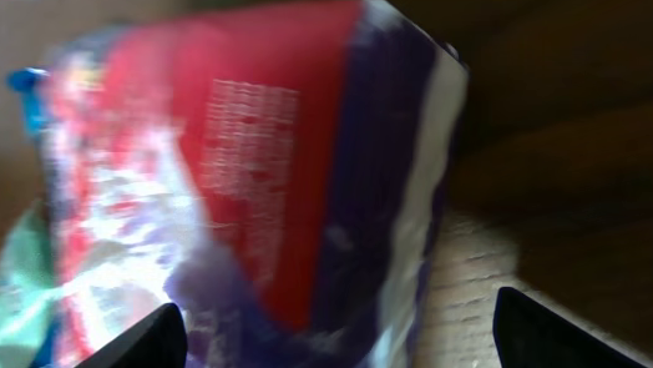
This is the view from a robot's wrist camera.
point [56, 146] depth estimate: 118 mm
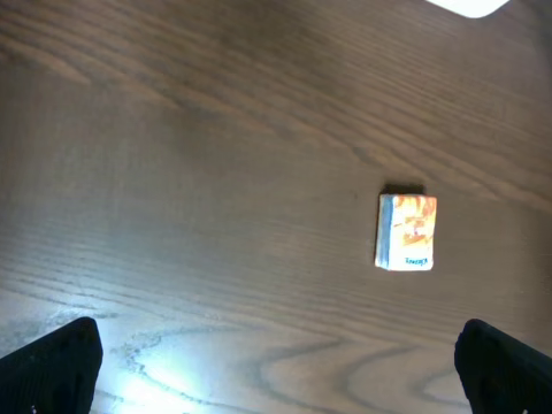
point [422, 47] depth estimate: 394 mm
